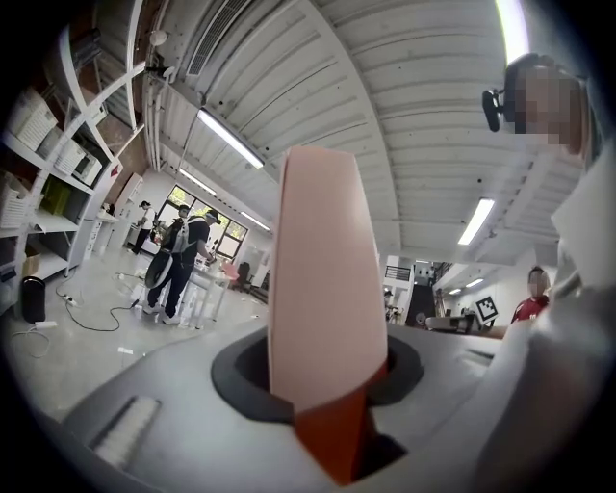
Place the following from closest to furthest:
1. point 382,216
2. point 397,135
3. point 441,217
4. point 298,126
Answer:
point 397,135 → point 298,126 → point 441,217 → point 382,216

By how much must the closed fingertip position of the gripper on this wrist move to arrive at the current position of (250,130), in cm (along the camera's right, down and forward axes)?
(-94.1, -185.1, 169.7)

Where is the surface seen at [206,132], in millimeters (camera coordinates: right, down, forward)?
(-1949, -2126, 1940)

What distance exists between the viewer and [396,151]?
4.836 ft

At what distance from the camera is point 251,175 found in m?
2.966

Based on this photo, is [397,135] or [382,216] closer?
[397,135]

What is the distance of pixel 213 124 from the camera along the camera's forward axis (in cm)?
134.9

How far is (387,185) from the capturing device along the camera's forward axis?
1.823m

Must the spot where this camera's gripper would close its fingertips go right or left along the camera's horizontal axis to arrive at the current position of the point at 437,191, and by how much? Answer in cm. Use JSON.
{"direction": "right", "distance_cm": 188.8}

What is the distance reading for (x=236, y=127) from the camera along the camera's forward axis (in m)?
1.782

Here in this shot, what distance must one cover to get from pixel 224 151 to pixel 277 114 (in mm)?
1616

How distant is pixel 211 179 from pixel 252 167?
1513mm

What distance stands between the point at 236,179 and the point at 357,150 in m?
3.014

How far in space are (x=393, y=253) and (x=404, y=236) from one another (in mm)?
773

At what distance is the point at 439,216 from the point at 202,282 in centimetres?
404.4

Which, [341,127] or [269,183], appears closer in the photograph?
[341,127]

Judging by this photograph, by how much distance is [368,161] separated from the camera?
1792 millimetres

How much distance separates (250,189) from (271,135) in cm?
200.6

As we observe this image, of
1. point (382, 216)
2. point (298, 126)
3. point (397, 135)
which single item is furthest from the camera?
point (382, 216)

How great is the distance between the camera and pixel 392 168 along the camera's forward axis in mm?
1700

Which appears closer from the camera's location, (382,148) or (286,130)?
(382,148)

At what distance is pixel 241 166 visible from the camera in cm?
272.9

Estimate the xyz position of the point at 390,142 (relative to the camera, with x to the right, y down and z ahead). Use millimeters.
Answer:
(957, -1242, 1402)

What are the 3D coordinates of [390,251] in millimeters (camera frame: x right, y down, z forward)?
(2284, 170, 3865)

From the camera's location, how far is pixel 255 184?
10.725ft

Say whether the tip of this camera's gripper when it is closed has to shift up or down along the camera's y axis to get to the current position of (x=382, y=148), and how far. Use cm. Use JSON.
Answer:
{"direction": "up", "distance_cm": 114.0}

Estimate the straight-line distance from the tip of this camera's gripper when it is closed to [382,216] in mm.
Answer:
3206
